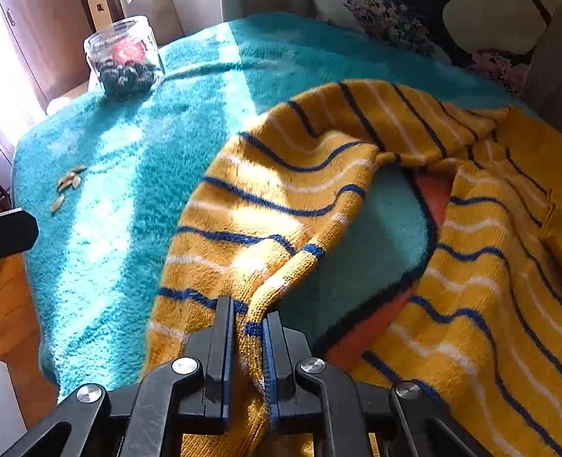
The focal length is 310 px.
Estimate how far from the lens the spot at pixel column 175, row 26 is.
[a] 0.591 m
[b] 0.874 m
[c] 1.294 m
[b]
What's the spatial distance between the spot at pixel column 22, row 50 and the spot at pixel column 175, row 26?
[a] 1.413 m
[b] 0.536 m
[c] 0.870 m
[c]
Please verify whether the lens is less than 0.1 m from the spot at pixel column 150, row 392.
[a] Yes
[b] No
[a]
Checking: how far is the spot at pixel column 141, row 307 from my camera right now?
[a] 0.080 m
[b] 0.115 m
[c] 0.056 m
[d] 0.164 m
[d]
Which is the closer of the two, the spot at pixel column 351, row 296 or the spot at pixel column 22, row 50?
[a] the spot at pixel column 22, row 50
[b] the spot at pixel column 351, row 296
[b]
Could you estimate how far the spot at pixel column 71, row 335 is from the camera?
[a] 0.151 m
[b] 0.078 m
[a]
How far away from the viewer does the spot at pixel column 407, row 188 sit?
[a] 0.206 m
[b] 0.128 m
[c] 0.332 m
[a]
